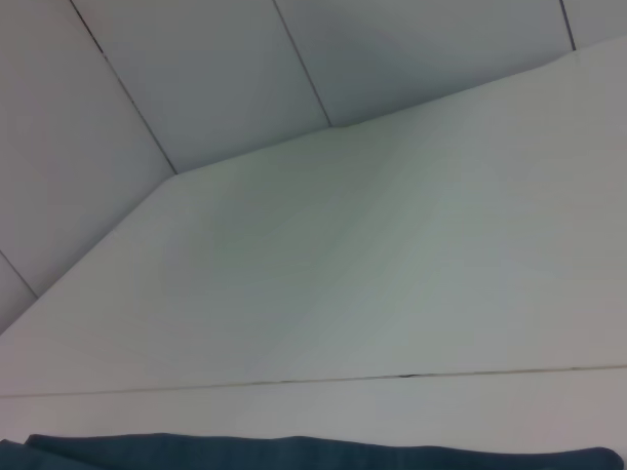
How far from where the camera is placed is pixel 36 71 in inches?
42.35

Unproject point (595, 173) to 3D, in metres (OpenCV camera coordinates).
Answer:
(0.259, -0.056, 0.576)

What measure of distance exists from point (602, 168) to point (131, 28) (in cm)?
86.2

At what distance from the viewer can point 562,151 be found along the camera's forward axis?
63.9cm

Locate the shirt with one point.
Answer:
(311,459)

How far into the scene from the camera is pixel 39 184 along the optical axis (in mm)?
1062

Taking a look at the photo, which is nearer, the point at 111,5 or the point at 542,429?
the point at 542,429

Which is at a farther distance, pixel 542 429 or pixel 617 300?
pixel 617 300

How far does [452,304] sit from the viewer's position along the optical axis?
50.6 cm

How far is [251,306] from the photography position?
65.7 centimetres

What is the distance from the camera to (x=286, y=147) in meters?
1.10

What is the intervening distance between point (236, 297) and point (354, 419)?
0.918ft

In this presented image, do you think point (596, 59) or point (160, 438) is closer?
point (160, 438)

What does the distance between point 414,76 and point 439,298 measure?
1.748 feet

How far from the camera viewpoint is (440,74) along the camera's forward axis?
94.1 centimetres

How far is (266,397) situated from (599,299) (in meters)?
0.27

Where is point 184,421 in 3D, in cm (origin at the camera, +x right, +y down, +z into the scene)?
(-11.1, 16.0, 53.7)

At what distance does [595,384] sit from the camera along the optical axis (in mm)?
378
